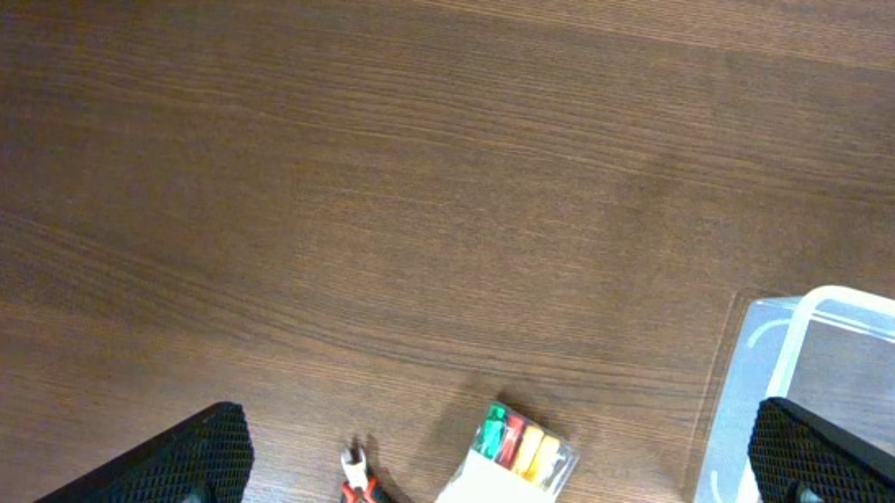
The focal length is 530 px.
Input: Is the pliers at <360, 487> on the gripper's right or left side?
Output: left
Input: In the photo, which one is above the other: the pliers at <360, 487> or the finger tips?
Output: the finger tips
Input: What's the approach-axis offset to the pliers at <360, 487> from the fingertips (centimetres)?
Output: 18.8cm
